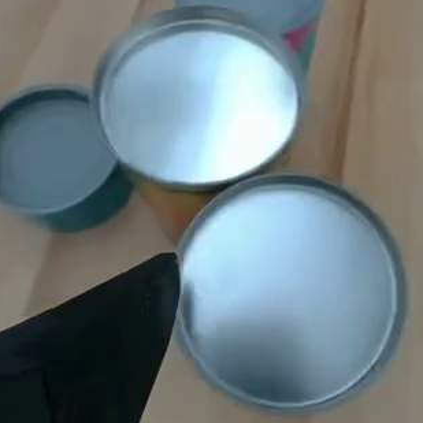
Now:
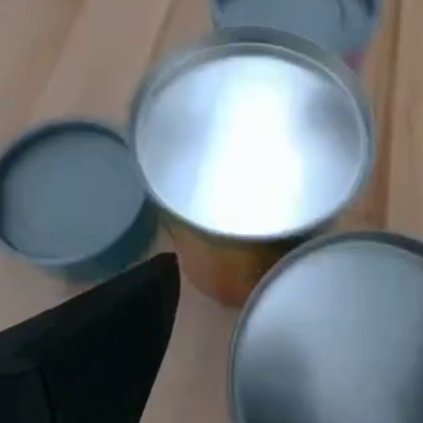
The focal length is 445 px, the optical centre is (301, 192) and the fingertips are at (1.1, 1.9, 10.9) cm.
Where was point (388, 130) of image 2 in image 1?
[349, 98]
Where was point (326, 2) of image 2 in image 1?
out of view
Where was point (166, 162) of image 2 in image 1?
[127, 126]
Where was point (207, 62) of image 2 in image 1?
[164, 36]
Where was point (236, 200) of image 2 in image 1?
[186, 156]
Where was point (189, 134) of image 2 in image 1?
[147, 101]
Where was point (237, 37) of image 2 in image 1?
[189, 15]
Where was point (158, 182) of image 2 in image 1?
[118, 142]
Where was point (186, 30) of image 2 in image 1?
[158, 6]
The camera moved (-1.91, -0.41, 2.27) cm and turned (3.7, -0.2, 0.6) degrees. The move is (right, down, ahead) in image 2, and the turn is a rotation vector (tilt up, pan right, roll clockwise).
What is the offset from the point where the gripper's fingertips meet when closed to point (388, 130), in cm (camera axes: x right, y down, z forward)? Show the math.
Match in image 1: (349, 98)
Lens distortion: small
With the camera's turn undone = (349, 98) rotated by (-3.7, 0.2, -0.6) degrees = (349, 127)
Parallax in x = 349 - 388 = -39 px
Pixels from centre = 349 - 301 = 48 px
Depth = (focal length × move right - pixels from centre × move ahead) / parallax = (445 × (-1.91) - 48 × 2.27) / (-39) = (-849.95 - 108.96) / (-39) = -958.91 / (-39) = 24.6 cm
Right of the camera = (x - centre x) × depth / focal length = (388 - 301) × 24.6 / 445 = 4.8 cm
Down from the camera = (y - centre y) × depth / focal length = (130 - 192) × 24.6 / 445 = -3.4 cm
From the fingertips = (right, down, depth) - fingertips = (4.8, -3.4, 24.6) - (1.1, 1.9, 10.9) = (3.7, -5.3, 13.7) cm
Would closing now pinch that exact spot? no
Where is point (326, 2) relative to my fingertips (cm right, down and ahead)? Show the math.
Match in image 1: out of view, so can't triangulate
Depth ≈ 16.9 cm
Right of the camera = (x - centre x) × depth / focal length = (326 - 301) × 16.9 / 445 = 0.9 cm
Down from the camera = (y - centre y) × depth / focal length = (2 - 192) × 16.9 / 445 = -7.2 cm
From the fingertips = (right, down, depth) - fingertips = (0.9, -7.2, 16.9) - (1.1, 1.9, 10.9) = (-0.2, -9.1, 6.0) cm
Would closing now pinch that exact spot? no
